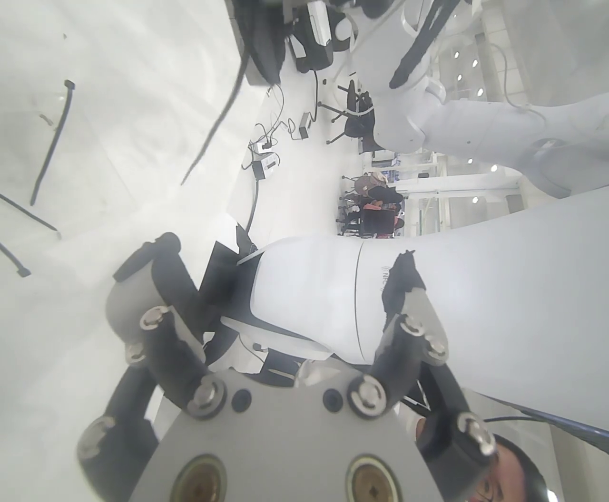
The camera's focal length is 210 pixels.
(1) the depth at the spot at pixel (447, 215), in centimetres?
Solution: 396.6 centimetres
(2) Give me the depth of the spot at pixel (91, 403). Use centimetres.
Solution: 21.2 centimetres
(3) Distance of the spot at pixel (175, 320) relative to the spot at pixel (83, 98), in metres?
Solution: 0.250 metres
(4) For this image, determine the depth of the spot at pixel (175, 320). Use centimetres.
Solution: 8.0 centimetres
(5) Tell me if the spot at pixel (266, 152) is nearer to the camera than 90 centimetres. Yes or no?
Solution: no
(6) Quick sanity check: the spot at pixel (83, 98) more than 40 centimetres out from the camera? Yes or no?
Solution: no
